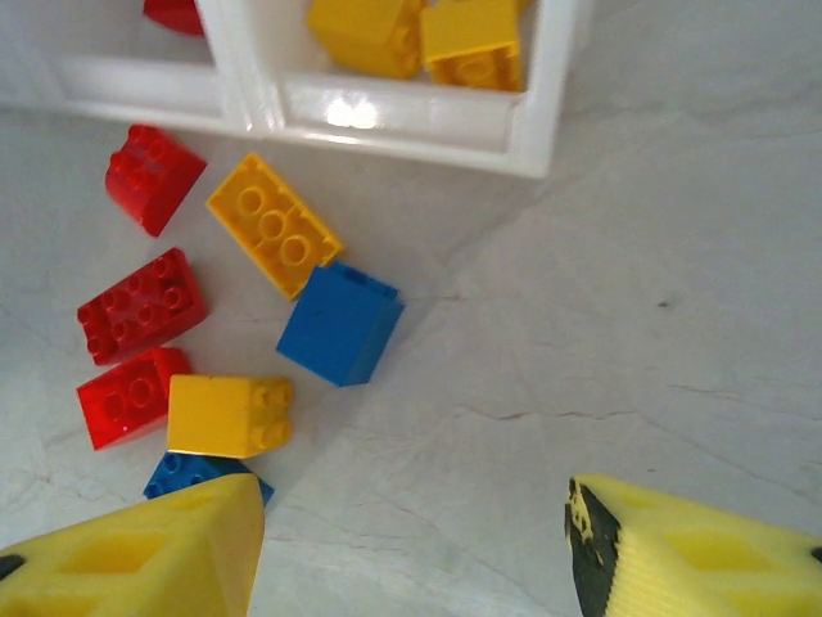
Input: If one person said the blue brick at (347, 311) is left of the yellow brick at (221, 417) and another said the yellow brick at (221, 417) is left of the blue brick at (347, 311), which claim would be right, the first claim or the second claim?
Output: The second claim.
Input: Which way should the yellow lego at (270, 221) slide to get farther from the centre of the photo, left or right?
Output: Left.
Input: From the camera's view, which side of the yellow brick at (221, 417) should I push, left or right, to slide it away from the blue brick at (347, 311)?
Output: Right.
